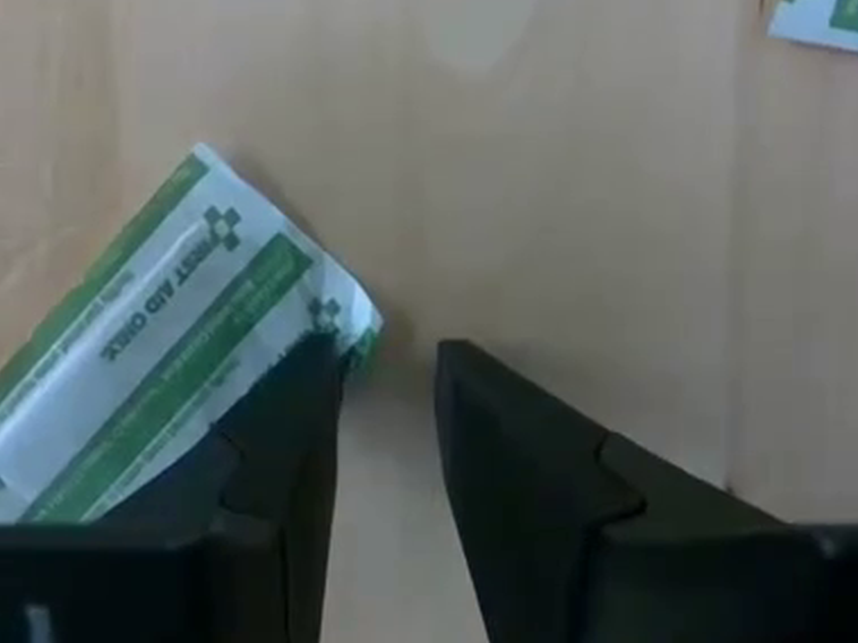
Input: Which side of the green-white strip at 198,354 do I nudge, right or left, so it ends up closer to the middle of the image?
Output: left
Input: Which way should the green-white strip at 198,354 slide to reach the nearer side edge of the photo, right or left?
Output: left
